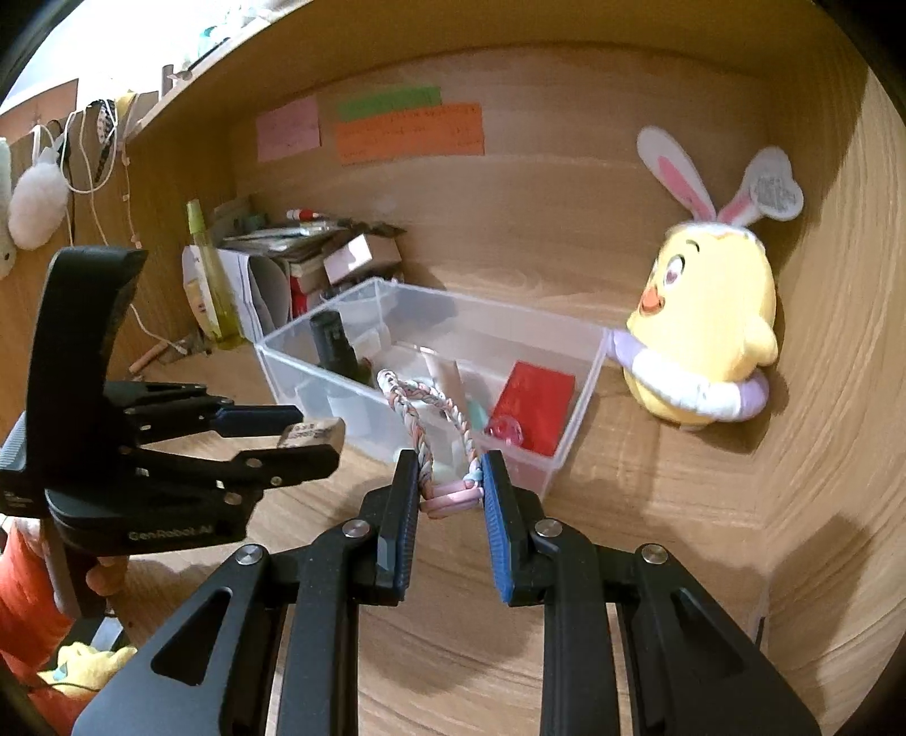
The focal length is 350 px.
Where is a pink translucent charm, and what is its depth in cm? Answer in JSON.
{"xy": [501, 428], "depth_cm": 24.8}
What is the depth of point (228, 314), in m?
0.414
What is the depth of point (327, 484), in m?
0.242
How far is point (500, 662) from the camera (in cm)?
13.5
